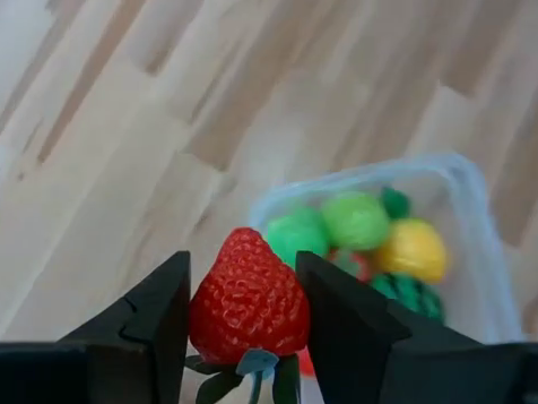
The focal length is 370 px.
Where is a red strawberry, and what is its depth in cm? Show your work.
Position in the image: (250, 304)
Edge pixels: (194, 295), (304, 295)
Size in pixels = 304 - 194 = 110 px
Physical size ~ 2.8 cm
Distance from the camera = focal length * physical size / size in pixels = 370 * 2.8 / 110 = 9.4 cm
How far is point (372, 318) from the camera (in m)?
0.067
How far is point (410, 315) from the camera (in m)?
0.069
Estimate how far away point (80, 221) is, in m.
0.312
